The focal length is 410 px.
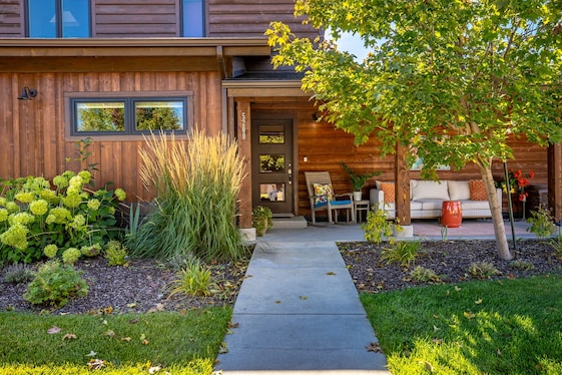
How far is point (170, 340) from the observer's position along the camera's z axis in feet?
8.89

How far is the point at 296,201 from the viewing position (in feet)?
25.6

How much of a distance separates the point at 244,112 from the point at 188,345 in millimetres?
3897

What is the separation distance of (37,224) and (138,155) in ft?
5.47

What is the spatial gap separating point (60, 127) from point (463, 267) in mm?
5635

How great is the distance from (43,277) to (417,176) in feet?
22.5

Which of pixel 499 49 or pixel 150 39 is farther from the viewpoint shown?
pixel 150 39

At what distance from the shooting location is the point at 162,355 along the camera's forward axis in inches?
98.3

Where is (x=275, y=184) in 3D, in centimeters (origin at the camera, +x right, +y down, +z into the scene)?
(-10, -5, 785)

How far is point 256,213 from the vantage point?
6.55m

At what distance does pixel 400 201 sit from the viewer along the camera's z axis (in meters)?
5.82

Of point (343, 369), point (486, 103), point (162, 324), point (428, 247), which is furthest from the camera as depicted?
point (428, 247)

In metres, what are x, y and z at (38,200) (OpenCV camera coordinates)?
(-2.83, 0.15, 4.79)

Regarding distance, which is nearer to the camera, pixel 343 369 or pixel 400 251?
pixel 343 369

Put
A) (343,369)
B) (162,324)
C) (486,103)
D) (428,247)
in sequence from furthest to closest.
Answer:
(428,247)
(486,103)
(162,324)
(343,369)

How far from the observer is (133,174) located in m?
5.96

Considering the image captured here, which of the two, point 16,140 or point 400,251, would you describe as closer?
point 400,251

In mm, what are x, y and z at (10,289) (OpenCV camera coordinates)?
(-2498, 938, 3806)

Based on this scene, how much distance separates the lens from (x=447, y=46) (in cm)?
375

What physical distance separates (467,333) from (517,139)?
6.83m

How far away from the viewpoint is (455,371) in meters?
2.26

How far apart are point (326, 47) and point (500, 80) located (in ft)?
6.34

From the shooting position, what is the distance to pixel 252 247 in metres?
5.52
